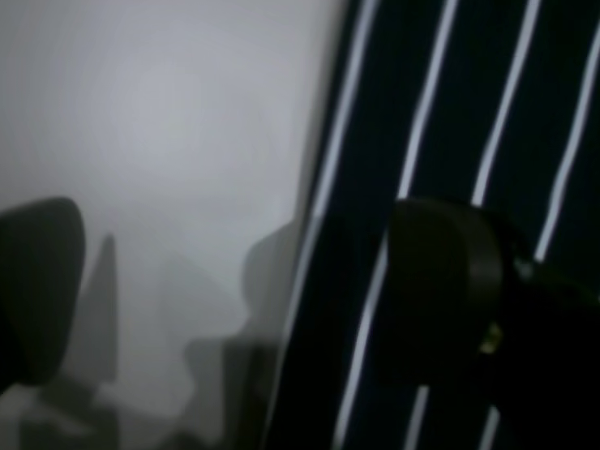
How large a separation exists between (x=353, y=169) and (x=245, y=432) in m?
0.097

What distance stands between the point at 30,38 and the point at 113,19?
0.026m

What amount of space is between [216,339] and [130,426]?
4.1cm

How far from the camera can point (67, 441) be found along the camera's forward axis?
0.133 metres

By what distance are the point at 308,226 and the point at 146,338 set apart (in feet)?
0.212

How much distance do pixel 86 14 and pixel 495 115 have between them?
5.58 inches

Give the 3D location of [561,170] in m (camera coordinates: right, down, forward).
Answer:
(0.094, -0.019, 0.174)

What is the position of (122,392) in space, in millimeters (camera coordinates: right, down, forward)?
(-58, 55, 136)

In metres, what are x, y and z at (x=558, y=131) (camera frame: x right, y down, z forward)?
(0.092, -0.033, 0.173)

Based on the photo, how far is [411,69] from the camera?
0.524ft

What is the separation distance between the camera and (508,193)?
0.556ft

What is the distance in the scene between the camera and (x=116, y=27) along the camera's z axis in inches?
5.29

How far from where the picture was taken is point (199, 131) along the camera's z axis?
0.140 metres

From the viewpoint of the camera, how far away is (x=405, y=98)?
0.524 ft

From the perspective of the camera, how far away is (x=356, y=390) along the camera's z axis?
0.157m

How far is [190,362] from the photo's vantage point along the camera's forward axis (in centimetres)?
14.0

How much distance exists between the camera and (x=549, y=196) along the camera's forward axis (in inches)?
6.81

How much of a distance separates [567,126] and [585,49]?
2.8 cm
